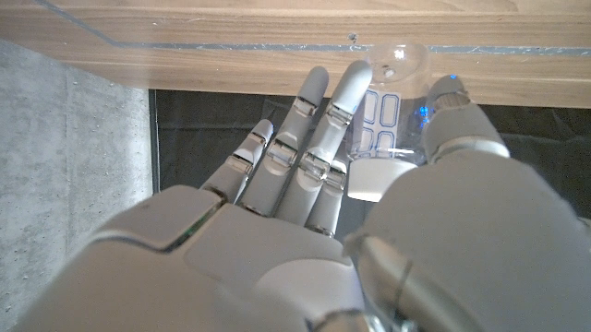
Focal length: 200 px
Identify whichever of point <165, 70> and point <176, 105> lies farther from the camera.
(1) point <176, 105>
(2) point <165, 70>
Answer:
1
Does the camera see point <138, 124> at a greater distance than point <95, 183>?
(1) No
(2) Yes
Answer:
2
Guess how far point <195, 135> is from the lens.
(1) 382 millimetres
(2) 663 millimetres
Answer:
2
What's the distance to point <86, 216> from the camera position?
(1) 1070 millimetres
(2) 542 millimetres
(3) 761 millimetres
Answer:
2
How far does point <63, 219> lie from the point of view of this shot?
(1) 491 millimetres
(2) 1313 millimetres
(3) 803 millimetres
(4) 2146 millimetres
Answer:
1
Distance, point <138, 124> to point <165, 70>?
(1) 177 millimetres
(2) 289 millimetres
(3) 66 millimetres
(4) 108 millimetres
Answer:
2
